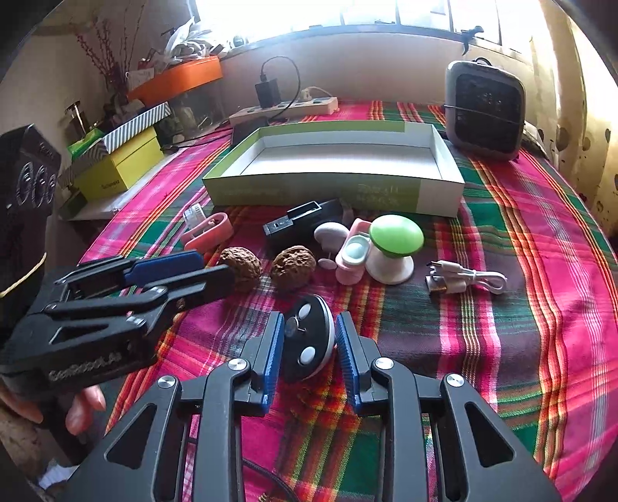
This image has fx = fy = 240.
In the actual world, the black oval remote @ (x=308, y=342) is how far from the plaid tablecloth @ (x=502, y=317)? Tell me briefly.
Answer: Best guess: 4.9 inches.
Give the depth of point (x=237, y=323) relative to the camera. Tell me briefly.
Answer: I'd say 5.7 inches.
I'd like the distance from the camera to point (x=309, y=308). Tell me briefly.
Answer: Its depth is about 4.5 inches.
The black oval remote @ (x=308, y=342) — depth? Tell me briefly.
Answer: Approximately 4.1 inches.
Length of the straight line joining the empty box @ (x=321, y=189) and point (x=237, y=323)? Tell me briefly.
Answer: ~4.9 inches
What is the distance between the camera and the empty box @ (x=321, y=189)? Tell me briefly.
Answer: I'd say 7.5 inches.
